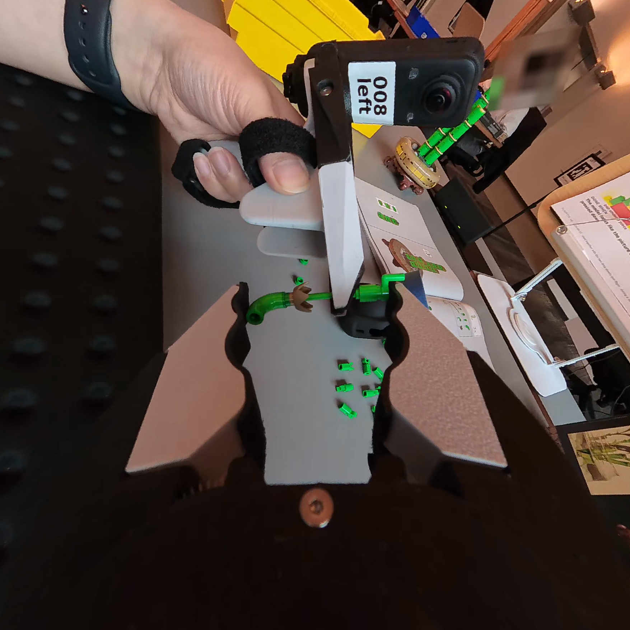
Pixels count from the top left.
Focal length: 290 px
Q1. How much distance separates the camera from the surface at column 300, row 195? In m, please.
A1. It's about 0.140 m away.

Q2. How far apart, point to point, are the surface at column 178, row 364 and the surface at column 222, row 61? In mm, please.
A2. It's about 161 mm.

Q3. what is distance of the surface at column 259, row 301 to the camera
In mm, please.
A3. I'd say 127 mm.

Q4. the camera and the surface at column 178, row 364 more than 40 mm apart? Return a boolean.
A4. true

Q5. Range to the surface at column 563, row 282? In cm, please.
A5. 143.0 cm.

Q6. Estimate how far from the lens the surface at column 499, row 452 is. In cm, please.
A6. Roughly 6.2 cm from the viewpoint.

